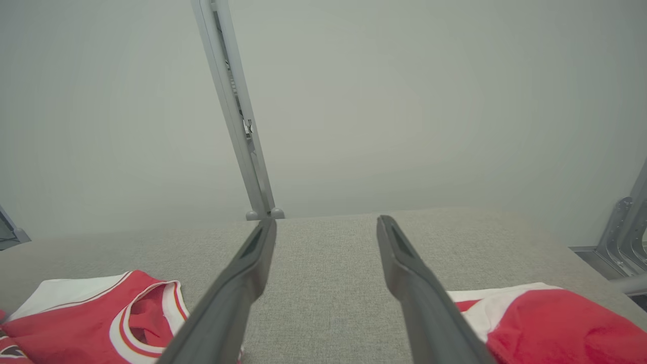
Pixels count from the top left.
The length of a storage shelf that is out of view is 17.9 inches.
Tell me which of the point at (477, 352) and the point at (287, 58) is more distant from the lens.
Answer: From the camera's viewpoint, the farther of the point at (477, 352) and the point at (287, 58) is the point at (287, 58).
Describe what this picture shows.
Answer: Two dark gripper fingers reach over a grey surface with red and white clothing lying on either side, and a metal post stands in front of a plain pale background.
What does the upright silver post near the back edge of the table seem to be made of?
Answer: Metal, possibly aluminium
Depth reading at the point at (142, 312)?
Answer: From the lens, the point at (142, 312) is about 24.0cm away.
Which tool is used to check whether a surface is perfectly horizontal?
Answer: A spirit level
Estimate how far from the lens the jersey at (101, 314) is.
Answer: The jersey at (101, 314) lies at roughly 25.7cm from the camera.
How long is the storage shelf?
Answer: 17.9 inches
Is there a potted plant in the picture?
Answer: No, there is no potted plant in view.
